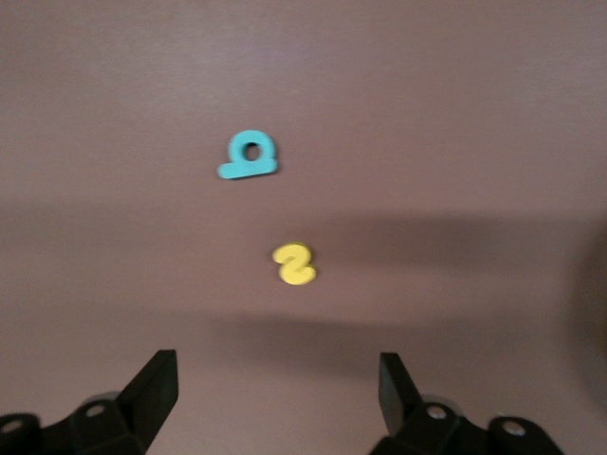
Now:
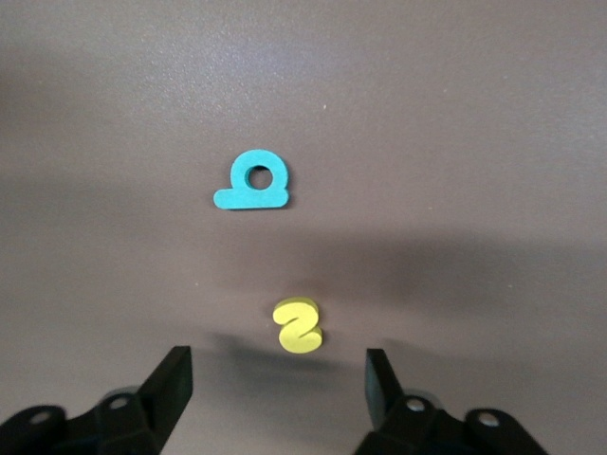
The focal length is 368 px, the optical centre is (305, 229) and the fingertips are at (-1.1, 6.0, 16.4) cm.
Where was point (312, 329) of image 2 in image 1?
[307, 265]
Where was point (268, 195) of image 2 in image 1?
[261, 165]
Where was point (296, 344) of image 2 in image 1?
[294, 277]
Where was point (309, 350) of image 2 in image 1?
[306, 281]
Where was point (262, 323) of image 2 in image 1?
[263, 264]
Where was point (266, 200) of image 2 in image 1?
[259, 168]
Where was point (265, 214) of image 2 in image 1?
[258, 180]
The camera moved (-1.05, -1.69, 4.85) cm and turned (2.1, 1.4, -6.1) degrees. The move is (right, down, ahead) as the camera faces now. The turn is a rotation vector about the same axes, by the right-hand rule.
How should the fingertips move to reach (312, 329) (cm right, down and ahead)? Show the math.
Same point in image 1: (307, 265)
Lens distortion: small
Corrected for the turn = (307, 265) rotated by (-2.1, -1.4, 6.1) degrees = (293, 278)
Disparity in y = 278 - 329 = -51 px
Pixels from centre = 278 - 229 = 49 px
Depth = (focal length * move down - pixels from centre * move ahead) / disparity = (368 * (-1.69) - 49 * 4.85) / (-51) = (-621.92 - 237.65) / (-51) = -859.57 / (-51) = 16.9 cm
Right of the camera = (x - centre x) * depth / focal length = (312 - 305) * 16.9 / 368 = 0.3 cm
Down from the camera = (y - centre y) * depth / focal length = (329 - 229) * 16.9 / 368 = 4.6 cm
Offset = (right, down, depth) - fingertips = (0.3, 4.6, 16.9) - (-1.1, 6.0, 16.4) = (1.4, -1.4, 0.5) cm
Between the fingers? maybe
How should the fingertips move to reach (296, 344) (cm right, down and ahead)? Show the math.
Same point in image 1: (294, 277)
Lens distortion: small
Corrected for the turn = (294, 277) rotated by (-2.1, -1.4, 6.1) degrees = (279, 289)
Disparity in y = 289 - 344 = -55 px
Pixels from centre = 289 - 229 = 60 px
Depth = (focal length * move down - pixels from centre * move ahead) / disparity = (368 * (-1.69) - 60 * 4.85) / (-55) = (-621.92 - 291) / (-55) = -912.92 / (-55) = 16.6 cm
Right of the camera = (x - centre x) * depth / focal length = (296 - 305) * 16.6 / 368 = -0.4 cm
Down from the camera = (y - centre y) * depth / focal length = (344 - 229) * 16.6 / 368 = 5.2 cm
Offset = (right, down, depth) - fingertips = (-0.4, 5.2, 16.6) - (-1.1, 6.0, 16.4) = (0.7, -0.8, 0.2) cm
Between the fingers? yes
